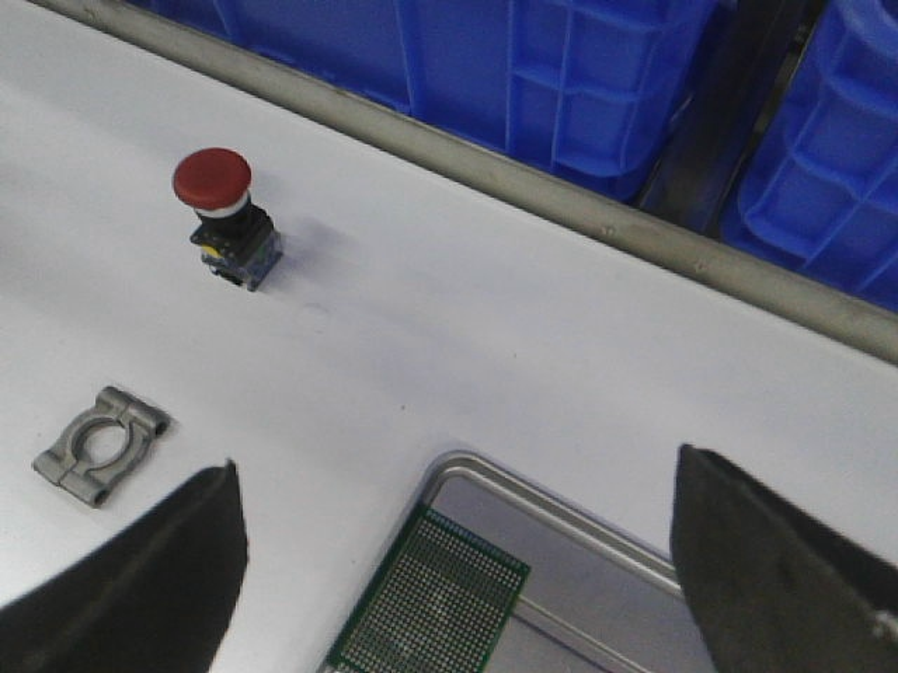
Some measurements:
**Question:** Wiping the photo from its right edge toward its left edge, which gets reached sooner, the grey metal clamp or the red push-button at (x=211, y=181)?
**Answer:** The red push-button

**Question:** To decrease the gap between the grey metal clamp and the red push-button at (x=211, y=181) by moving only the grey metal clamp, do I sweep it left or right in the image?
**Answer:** Right

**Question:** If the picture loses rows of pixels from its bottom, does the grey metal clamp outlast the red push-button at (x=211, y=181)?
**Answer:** No

